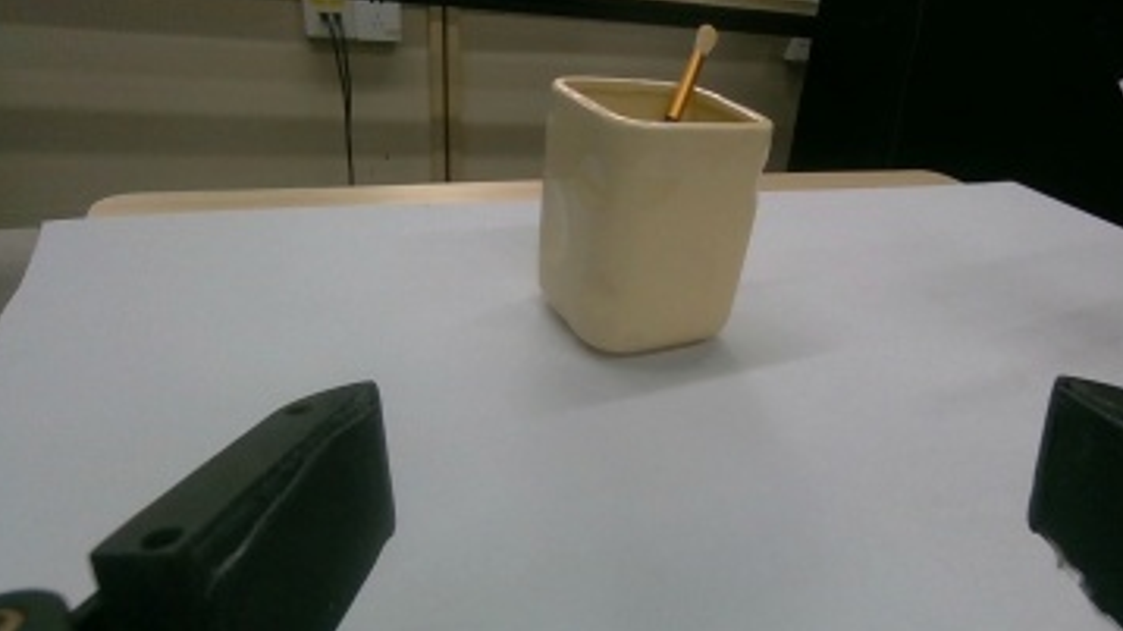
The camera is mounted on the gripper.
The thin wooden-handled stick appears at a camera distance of 13.1 inches.
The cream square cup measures 3.8 inches across.
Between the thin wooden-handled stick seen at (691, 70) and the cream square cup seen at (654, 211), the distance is 3.9 inches.
